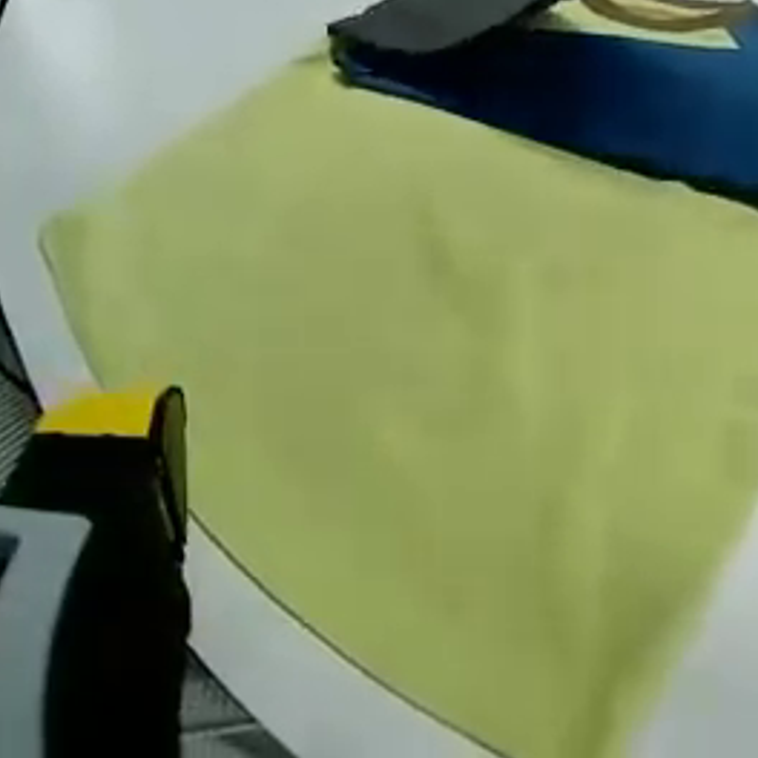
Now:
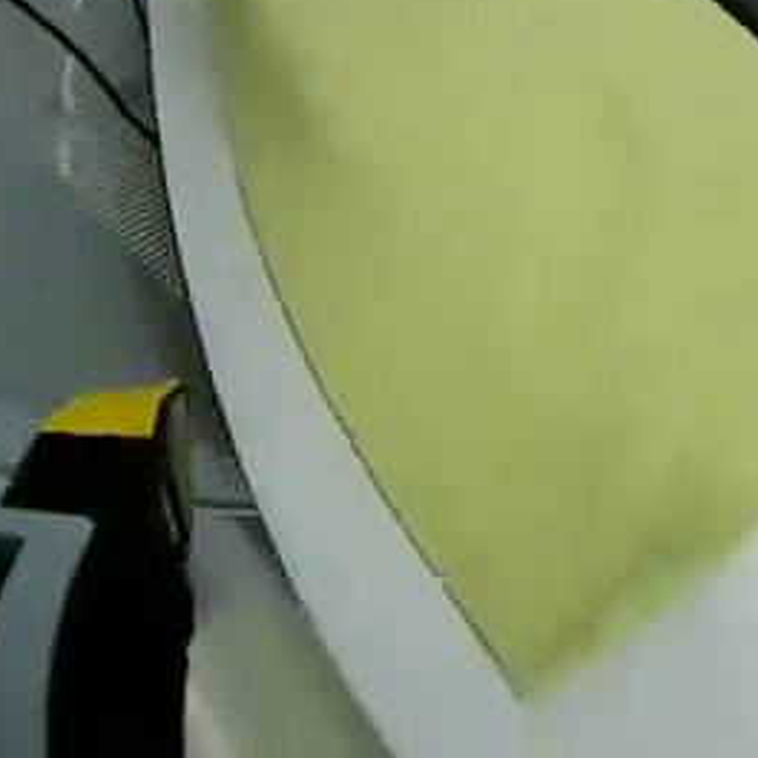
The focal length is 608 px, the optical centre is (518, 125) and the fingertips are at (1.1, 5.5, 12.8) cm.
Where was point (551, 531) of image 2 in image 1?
[523, 649]
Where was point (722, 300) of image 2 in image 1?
[597, 394]
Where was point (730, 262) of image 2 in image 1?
[594, 357]
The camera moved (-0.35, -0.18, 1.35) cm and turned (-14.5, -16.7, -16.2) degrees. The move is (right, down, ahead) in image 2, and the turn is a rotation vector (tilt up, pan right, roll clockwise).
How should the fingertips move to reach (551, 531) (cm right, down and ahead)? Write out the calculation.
In image 1: (523, 649)
Lens distortion: too large to triangulate
Depth ≈ 14.2 cm
Right of the camera ≈ 0.9 cm
Down from the camera ≈ 11.3 cm
Offset = (right, down, depth) − fingertips = (0.9, 11.3, 14.2) − (1.1, 5.5, 12.8) = (-0.2, 5.8, 1.4) cm
Is that point where the fingertips would close? no
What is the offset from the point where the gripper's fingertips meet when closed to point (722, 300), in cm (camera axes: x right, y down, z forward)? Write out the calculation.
In image 1: (597, 394)
Lens distortion: too large to triangulate
Depth ≈ 18.6 cm
Right of the camera ≈ 6.7 cm
Down from the camera ≈ 5.7 cm
Offset = (right, down, depth) − fingertips = (6.7, 5.7, 18.6) − (1.1, 5.5, 12.8) = (5.6, 0.2, 5.8) cm
Is that point where the fingertips would close? no
